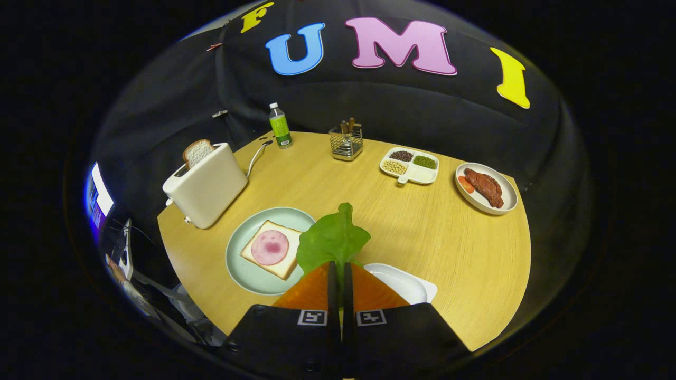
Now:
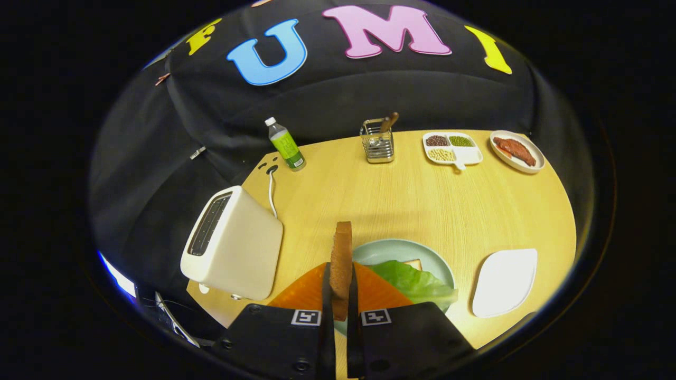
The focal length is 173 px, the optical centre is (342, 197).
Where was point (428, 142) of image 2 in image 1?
[392, 154]
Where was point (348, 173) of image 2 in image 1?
[313, 161]
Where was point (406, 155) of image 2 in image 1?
[366, 160]
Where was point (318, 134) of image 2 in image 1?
[313, 125]
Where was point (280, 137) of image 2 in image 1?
[276, 119]
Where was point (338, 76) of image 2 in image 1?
[343, 81]
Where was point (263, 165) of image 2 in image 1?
[264, 138]
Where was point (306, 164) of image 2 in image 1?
[291, 145]
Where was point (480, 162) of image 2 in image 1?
[430, 184]
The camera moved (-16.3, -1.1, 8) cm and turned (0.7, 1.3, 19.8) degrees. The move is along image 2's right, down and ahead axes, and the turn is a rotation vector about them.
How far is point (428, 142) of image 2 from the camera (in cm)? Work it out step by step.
In image 1: (392, 154)
Lens distortion: too large to triangulate
Depth ~ 43.8 cm
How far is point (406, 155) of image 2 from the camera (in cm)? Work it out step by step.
In image 1: (366, 160)
Lens distortion: too large to triangulate
Depth ~ 44.5 cm
